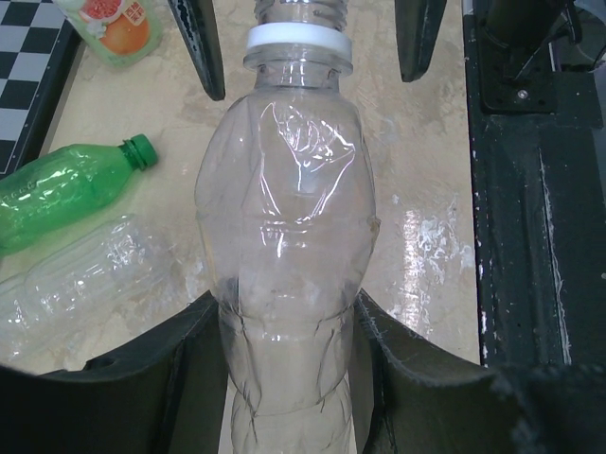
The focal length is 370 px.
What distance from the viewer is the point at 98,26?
350mm

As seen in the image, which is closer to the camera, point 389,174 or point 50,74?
point 389,174

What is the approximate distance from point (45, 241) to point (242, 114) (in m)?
0.338

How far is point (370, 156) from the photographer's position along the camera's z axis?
360 mm

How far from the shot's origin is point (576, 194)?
12.98 inches

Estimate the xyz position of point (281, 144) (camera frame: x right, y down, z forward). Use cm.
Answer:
(-0.7, -2.1, 9.2)

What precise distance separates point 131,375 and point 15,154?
0.399m

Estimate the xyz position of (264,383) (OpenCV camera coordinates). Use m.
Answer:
(-0.011, 0.040, 0.095)

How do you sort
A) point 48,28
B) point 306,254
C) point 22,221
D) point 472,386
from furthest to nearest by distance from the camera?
point 48,28, point 22,221, point 306,254, point 472,386

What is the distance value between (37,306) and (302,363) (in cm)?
27.3

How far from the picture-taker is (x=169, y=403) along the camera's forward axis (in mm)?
74

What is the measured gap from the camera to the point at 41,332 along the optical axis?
283 millimetres

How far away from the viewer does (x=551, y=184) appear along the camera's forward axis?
0.334 metres

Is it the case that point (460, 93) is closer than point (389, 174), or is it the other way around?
point (389, 174)

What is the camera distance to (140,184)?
361 millimetres

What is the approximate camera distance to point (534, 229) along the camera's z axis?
32.4cm

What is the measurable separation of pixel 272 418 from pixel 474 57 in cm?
41.6
